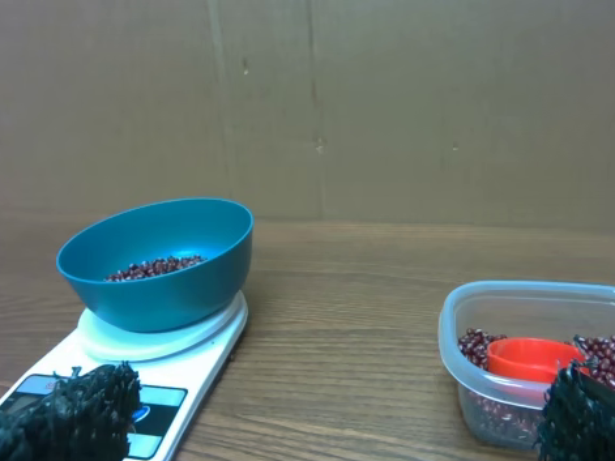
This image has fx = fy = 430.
How far left/right must the TCP travel to sit in line with the red plastic measuring scoop (centimeters)? Answer in a sentence. Answer: Relative to the jaws, the side-to-side position of the red plastic measuring scoop is 13.1 centimeters right.
Straight-line distance, gripper fingertips to the blue bowl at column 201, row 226 (centimeters)? Answer in a sentence. Answer: The straight-line distance between the gripper tips and the blue bowl is 40.0 centimeters.
Ignoring left-right and up-down, how far ahead of the fingers along the gripper's pointing direction is the red plastic measuring scoop (centimeters)? Answer in a sentence. Answer: The axial distance from the jaws to the red plastic measuring scoop is 15.3 centimeters.
